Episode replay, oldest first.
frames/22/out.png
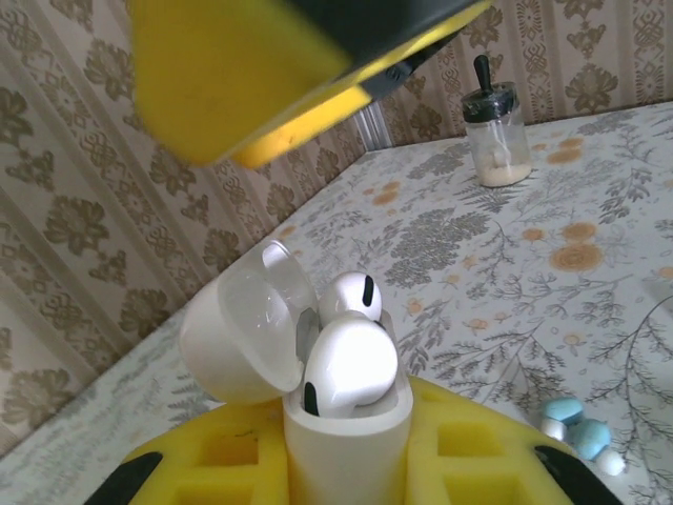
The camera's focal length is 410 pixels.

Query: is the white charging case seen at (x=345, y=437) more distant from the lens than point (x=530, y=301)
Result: No.
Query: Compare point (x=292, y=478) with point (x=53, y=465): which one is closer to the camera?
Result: Point (x=292, y=478).
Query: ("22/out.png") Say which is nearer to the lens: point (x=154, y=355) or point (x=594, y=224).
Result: Point (x=594, y=224).
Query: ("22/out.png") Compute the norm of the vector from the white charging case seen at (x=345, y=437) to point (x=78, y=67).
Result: 570 mm.
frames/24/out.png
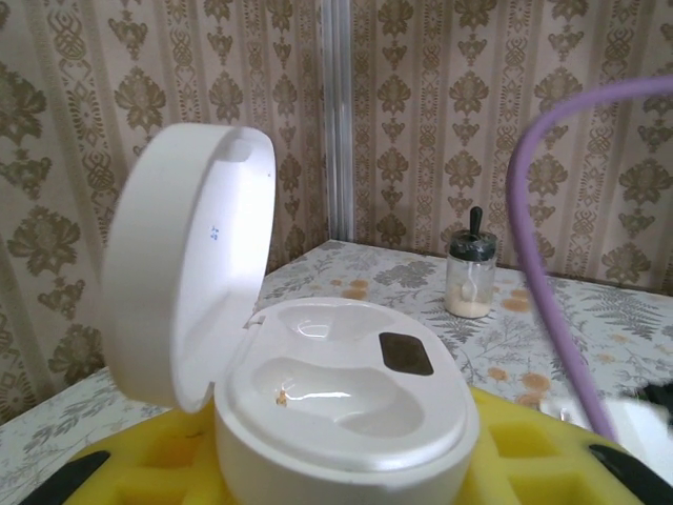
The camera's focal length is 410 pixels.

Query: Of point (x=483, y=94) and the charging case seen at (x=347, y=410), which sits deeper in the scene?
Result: Point (x=483, y=94).
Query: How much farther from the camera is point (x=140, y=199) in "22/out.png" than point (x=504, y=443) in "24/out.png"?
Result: 462 mm.
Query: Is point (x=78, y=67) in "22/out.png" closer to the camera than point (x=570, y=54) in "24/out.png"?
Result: Yes.
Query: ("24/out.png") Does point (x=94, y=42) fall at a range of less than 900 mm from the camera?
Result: Yes.
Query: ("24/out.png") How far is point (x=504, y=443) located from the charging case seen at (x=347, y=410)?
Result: 28 mm.
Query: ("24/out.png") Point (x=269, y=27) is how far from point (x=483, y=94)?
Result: 374 mm.
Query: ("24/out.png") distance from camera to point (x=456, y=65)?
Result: 709 mm.
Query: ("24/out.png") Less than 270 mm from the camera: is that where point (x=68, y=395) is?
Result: No.
